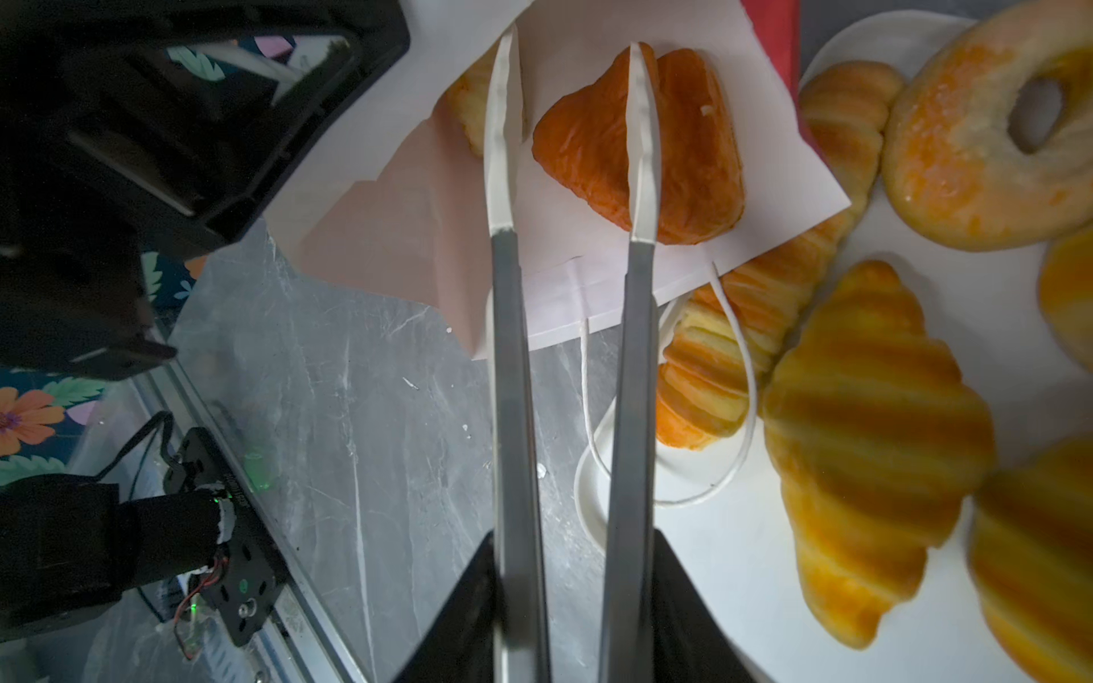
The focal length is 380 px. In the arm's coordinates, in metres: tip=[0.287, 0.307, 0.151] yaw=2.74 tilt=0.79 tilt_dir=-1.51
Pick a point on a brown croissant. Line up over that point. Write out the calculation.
Brown croissant: pixel (695, 148)
Where the gripper would land: (567, 548)
Error right in the image ≈ 0.034 m
Error up in the image ≈ 0.131 m
Image right, in the arm's axes = (cos(yaw), sin(yaw)) = (cos(2.74), sin(2.74)) = (-0.920, 0.391)
Image up, in the arm's axes = (-sin(yaw), cos(yaw)) = (-0.391, -0.920)
Move = error right * image right + error up * image up = 0.034 * (-0.920, 0.391) + 0.131 * (-0.391, -0.920) = (-0.083, -0.107) m
Goal = tip + move = (0.287, 0.307) + (-0.083, -0.107) = (0.204, 0.200) m
Length of the move = sqrt((-0.083)^2 + (-0.107)^2) = 0.135 m
Lined up before moving (within 0.02 m)? 0.135 >= 0.02, so no
